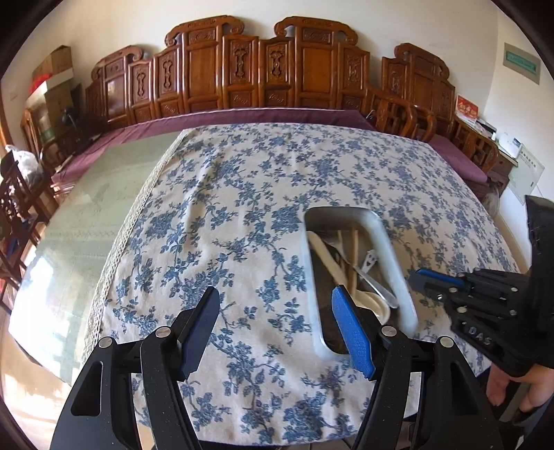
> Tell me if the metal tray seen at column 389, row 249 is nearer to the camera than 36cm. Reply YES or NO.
YES.
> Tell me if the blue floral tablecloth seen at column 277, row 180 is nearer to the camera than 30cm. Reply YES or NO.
NO.
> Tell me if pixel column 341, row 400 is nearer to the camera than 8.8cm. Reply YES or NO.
NO.
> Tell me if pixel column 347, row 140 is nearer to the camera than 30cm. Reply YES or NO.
NO.
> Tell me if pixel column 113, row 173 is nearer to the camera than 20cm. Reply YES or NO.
NO.
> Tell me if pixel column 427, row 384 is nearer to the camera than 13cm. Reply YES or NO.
YES.
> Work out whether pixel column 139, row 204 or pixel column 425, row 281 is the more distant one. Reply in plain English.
Of pixel column 139, row 204 and pixel column 425, row 281, the more remote from the camera is pixel column 139, row 204.
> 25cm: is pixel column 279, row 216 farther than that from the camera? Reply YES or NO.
YES.
